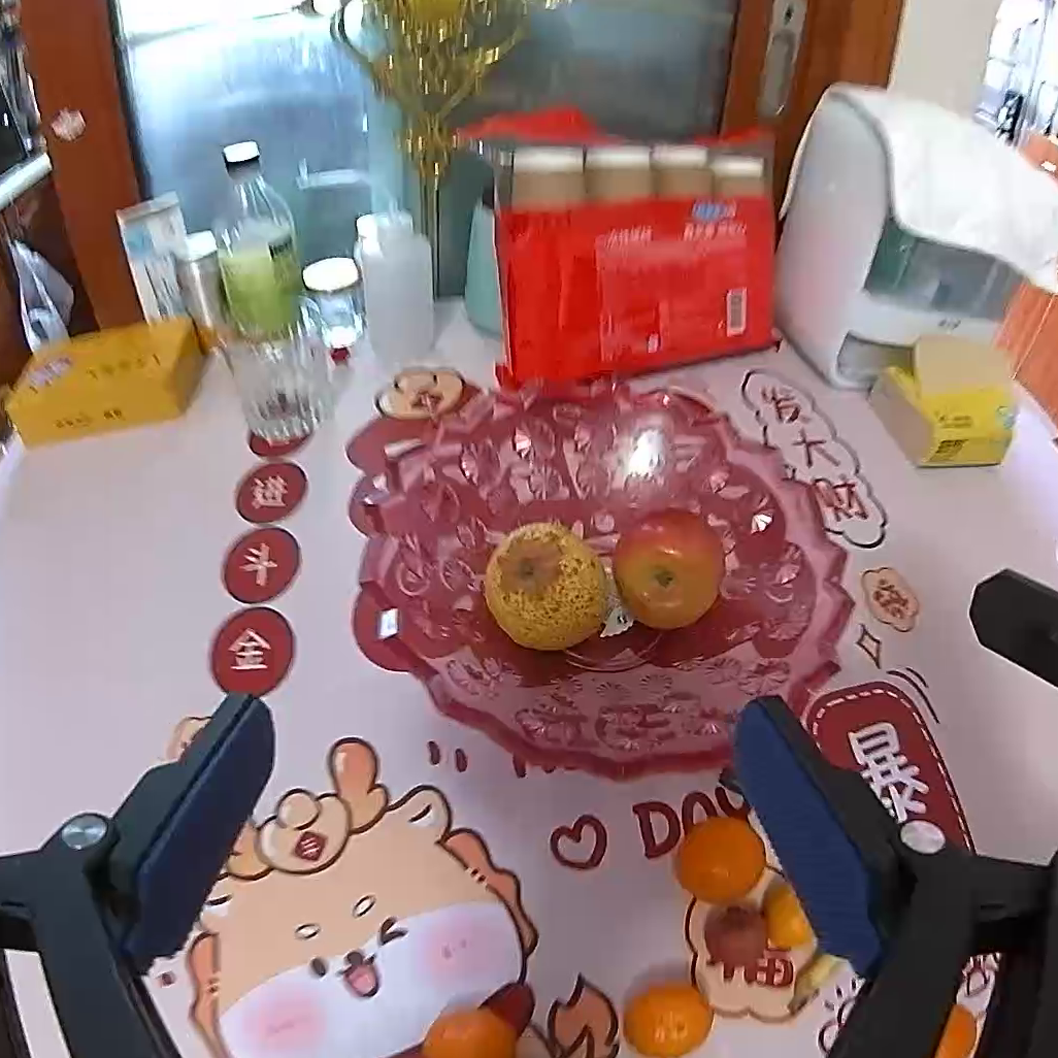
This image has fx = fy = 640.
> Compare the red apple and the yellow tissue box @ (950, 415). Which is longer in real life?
the yellow tissue box
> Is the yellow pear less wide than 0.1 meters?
yes
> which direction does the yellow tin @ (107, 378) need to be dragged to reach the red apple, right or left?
right
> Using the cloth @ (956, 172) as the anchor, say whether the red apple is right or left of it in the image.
left
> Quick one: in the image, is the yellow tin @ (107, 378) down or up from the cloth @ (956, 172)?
down
